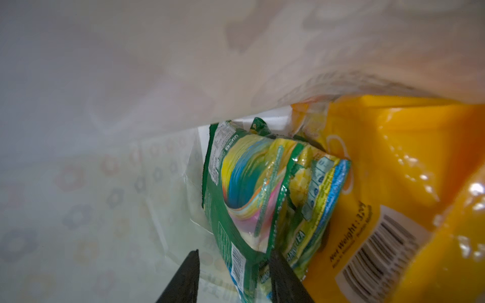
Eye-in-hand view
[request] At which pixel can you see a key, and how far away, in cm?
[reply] I can't answer that: there isn't a key in the photo.
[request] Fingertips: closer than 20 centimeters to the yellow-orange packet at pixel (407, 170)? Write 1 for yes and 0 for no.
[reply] 1
